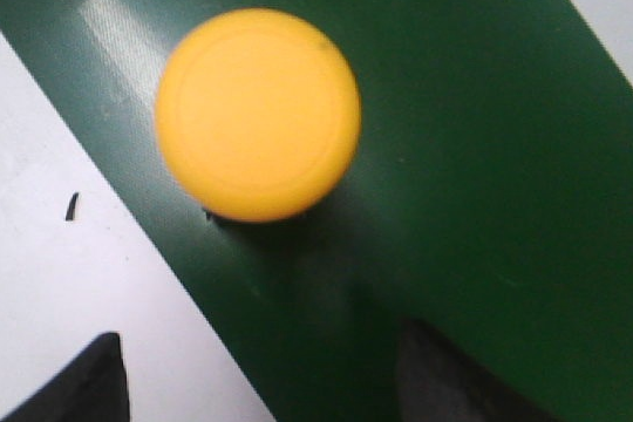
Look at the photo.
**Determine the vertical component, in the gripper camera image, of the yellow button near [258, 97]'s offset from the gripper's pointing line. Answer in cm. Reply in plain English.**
That's 5.8 centimeters up, gripper frame.

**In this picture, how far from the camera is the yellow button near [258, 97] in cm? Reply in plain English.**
Estimated at 8.1 centimeters.

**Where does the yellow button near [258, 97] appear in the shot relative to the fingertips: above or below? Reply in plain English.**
In the shot, the yellow button near [258, 97] is above the fingertips.

